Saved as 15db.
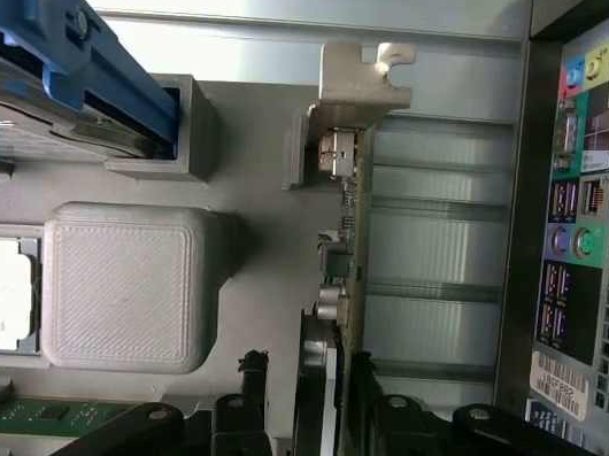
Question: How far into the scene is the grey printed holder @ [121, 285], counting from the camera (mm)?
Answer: 72 millimeters

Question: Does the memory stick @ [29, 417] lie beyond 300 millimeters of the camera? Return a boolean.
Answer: false

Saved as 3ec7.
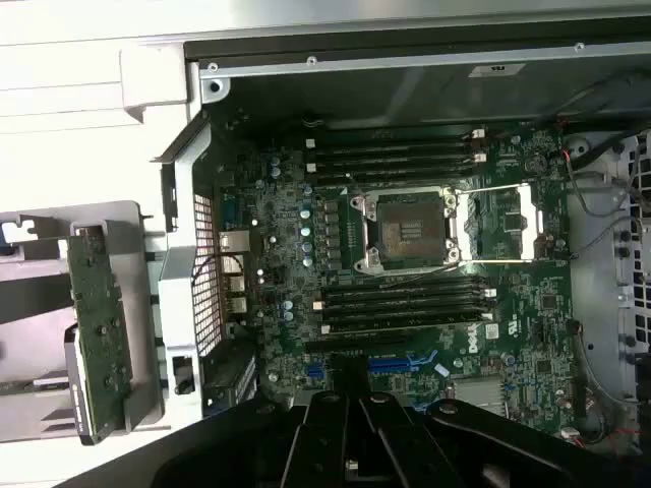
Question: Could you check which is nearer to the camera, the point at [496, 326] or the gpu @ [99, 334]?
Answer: the gpu @ [99, 334]

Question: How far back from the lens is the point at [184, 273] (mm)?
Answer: 204 millimeters

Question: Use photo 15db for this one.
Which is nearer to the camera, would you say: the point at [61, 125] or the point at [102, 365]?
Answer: the point at [102, 365]

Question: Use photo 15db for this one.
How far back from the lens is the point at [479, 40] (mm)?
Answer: 219 millimeters

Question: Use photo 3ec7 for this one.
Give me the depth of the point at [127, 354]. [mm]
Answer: 350 millimeters

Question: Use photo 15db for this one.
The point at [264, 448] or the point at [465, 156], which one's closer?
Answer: the point at [264, 448]

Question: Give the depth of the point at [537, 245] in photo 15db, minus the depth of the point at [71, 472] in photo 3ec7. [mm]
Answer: -161 millimeters

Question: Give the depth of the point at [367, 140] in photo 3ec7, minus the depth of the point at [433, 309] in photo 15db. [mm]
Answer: 127 millimeters

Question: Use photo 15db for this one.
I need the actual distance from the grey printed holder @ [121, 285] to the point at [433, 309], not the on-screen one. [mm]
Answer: 180 millimeters

